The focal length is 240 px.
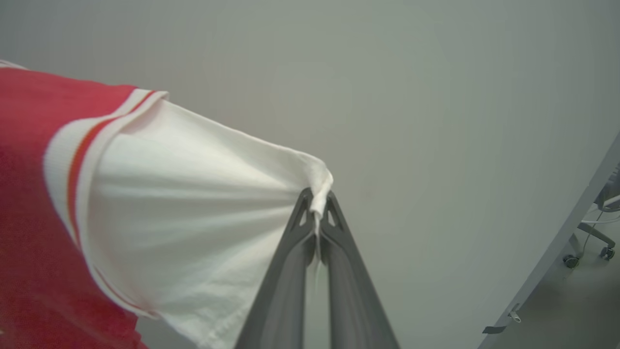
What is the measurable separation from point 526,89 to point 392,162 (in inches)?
6.87

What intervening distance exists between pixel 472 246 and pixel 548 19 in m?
0.303

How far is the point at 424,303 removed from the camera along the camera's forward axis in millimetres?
389

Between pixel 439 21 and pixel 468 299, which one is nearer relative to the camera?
pixel 439 21

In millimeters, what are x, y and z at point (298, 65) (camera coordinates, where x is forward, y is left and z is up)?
(241, 11, 110)

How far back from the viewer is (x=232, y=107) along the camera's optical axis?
25.5 centimetres

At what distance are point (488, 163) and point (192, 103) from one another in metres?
0.358

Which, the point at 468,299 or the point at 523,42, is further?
the point at 468,299

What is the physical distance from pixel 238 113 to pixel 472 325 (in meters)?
0.537

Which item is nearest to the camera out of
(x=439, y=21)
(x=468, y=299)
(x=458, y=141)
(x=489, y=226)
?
(x=439, y=21)

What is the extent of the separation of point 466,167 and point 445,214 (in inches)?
2.69

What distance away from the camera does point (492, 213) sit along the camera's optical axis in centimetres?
32.0

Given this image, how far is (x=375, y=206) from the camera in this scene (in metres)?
0.308

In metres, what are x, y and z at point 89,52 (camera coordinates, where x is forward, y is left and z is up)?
(0.246, 0.238, 0.131)

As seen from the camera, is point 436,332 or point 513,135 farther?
point 436,332

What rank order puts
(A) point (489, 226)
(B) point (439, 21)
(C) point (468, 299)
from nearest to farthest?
(B) point (439, 21)
(A) point (489, 226)
(C) point (468, 299)

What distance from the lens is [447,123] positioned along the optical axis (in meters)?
0.268

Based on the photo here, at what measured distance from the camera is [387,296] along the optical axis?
1.237ft

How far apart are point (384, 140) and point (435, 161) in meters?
0.071

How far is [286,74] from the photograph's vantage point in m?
0.244

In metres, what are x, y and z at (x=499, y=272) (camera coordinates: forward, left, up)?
(0.370, -0.303, -0.159)

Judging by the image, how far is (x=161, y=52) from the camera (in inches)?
9.17

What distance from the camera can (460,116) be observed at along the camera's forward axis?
0.872 feet
